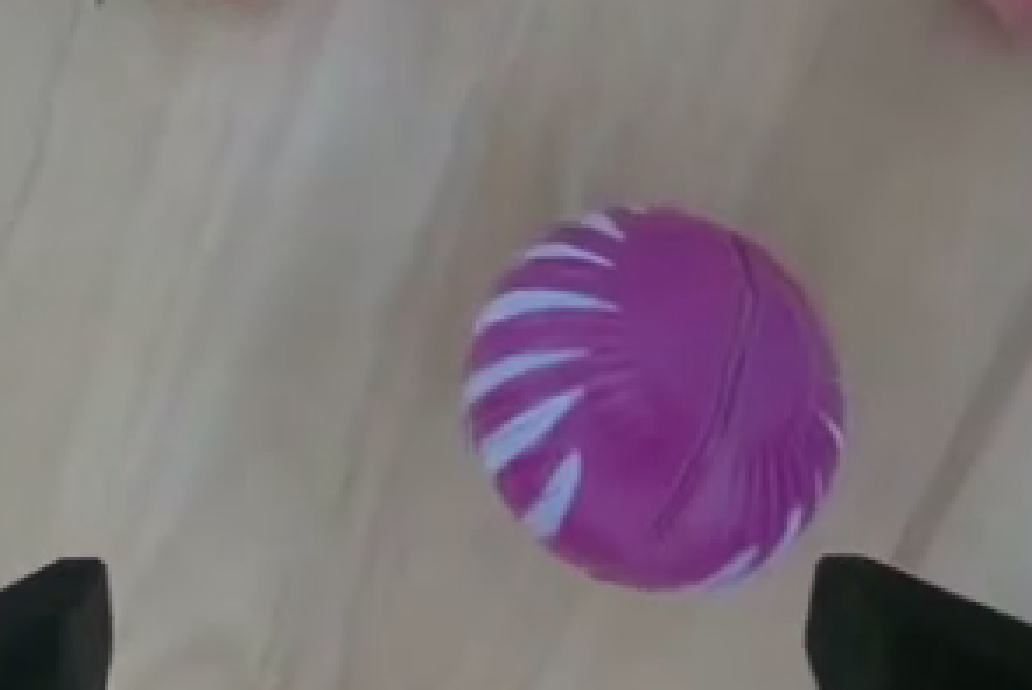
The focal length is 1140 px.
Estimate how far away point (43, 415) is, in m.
0.203
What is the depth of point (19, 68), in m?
0.189
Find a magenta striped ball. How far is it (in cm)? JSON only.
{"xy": [655, 408], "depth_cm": 14.5}
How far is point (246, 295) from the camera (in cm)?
19.3
